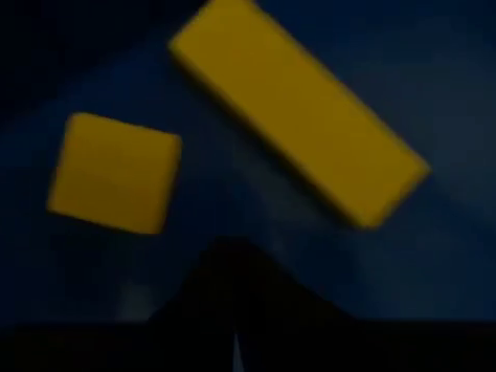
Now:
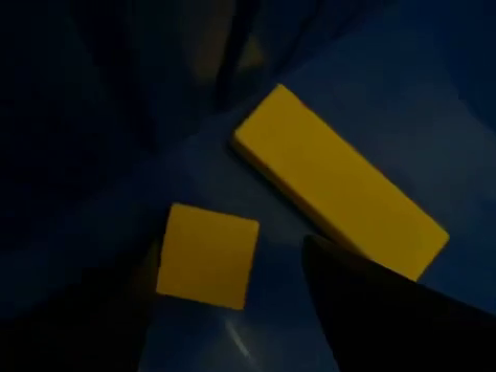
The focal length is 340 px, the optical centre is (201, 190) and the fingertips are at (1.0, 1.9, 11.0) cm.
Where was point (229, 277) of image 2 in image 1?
[138, 197]
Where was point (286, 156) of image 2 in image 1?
[232, 70]
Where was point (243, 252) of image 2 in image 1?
[156, 168]
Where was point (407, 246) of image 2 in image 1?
[374, 177]
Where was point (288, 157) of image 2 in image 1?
[234, 71]
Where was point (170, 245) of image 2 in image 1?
[68, 159]
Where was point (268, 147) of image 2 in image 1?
[211, 58]
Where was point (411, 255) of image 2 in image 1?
[376, 189]
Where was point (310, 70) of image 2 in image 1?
out of view
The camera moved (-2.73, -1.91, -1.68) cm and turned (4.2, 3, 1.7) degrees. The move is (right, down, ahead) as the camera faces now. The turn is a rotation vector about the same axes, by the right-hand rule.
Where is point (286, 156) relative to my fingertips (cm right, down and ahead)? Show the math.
Match in image 1: (232, 70)
Lens distortion: small
With the camera's turn undone = (232, 70) rotated by (-4.2, -3, -1.7) degrees = (211, 97)
Parallax in x = 211 - 286 = -75 px
Pixels from centre = 211 - 201 = 10 px
Depth = (focal length * move right - pixels from centre * move ahead) / parallax = (340 * (-2.73) - 10 * (-1.68)) / (-75) = (-928.2 - (-16.8)) / (-75) = -911.4 / (-75) = 12.2 cm
Right of the camera = (x - centre x) * depth / focal length = (286 - 201) * 12.2 / 340 = 3.0 cm
Down from the camera = (y - centre y) * depth / focal length = (156 - 190) * 12.2 / 340 = -1.2 cm
From the fingertips = (right, down, depth) - fingertips = (3.0, -1.2, 12.2) - (1.0, 1.9, 11.0) = (2.0, -3.1, 1.2) cm
Between the fingers? no
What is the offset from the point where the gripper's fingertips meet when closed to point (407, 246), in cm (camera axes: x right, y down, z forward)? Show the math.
Match in image 1: (374, 177)
Lens distortion: small
With the camera's turn undone = (374, 177) rotated by (-4.2, -3, -1.7) degrees = (352, 197)
Parallax in x = 352 - 407 = -55 px
Pixels from centre = 352 - 201 = 151 px
Depth = (focal length * move right - pixels from centre * move ahead) / parallax = (340 * (-2.73) - 151 * (-1.68)) / (-55) = (-928.2 - (-253.68)) / (-55) = -674.52 / (-55) = 12.3 cm
Right of the camera = (x - centre x) * depth / focal length = (407 - 201) * 12.3 / 340 = 7.5 cm
Down from the camera = (y - centre y) * depth / focal length = (246 - 190) * 12.3 / 340 = 2.0 cm
From the fingertips = (right, down, depth) - fingertips = (7.5, 2.0, 12.3) - (1.0, 1.9, 11.0) = (6.5, 0.1, 1.3) cm
Between the fingers? no
